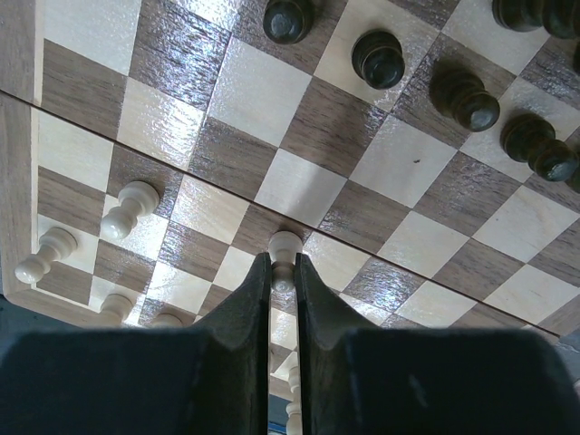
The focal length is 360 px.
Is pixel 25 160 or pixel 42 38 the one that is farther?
pixel 25 160

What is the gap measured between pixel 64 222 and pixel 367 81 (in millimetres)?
157

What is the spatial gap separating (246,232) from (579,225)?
141 millimetres

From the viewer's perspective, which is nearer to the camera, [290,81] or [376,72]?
[376,72]

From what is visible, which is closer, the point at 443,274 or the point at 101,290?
the point at 443,274

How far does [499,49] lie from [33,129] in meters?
0.178

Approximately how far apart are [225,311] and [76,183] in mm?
114

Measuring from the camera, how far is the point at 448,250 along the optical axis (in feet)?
0.519

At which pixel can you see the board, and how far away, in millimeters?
(264, 91), 127 millimeters

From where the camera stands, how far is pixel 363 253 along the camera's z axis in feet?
0.538

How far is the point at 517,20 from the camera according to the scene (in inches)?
3.92

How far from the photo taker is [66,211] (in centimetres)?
16.9

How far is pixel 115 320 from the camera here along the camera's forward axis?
19.3 cm

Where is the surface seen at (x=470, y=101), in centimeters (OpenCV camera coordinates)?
(5.2, -3.3, 9.9)

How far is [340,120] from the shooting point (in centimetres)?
13.0

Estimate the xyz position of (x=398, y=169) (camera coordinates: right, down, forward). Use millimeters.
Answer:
(43, -19, 139)

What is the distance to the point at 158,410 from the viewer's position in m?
0.030

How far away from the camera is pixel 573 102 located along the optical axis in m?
0.119

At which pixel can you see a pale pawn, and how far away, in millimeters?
(285, 246), 156 millimeters
